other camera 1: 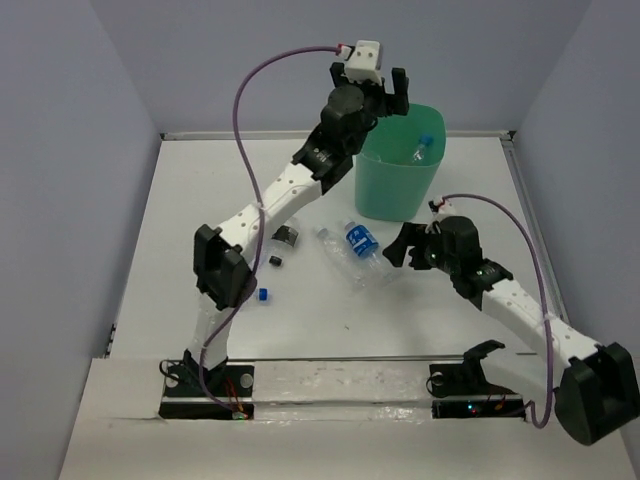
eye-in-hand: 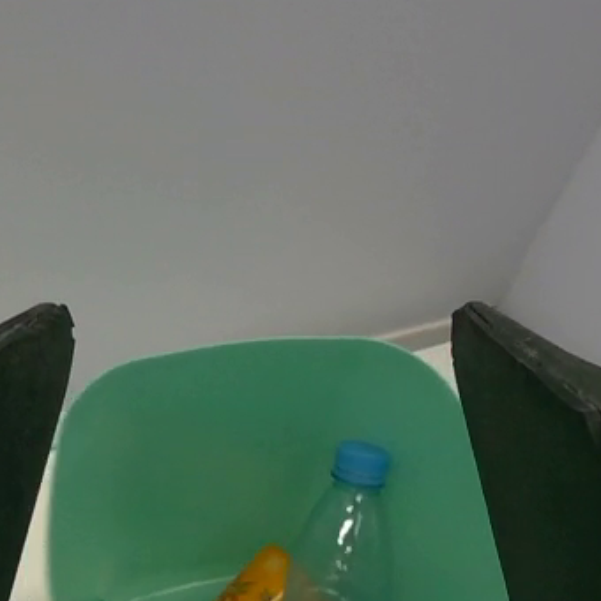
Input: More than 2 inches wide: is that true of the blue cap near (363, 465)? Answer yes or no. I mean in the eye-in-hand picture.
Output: no
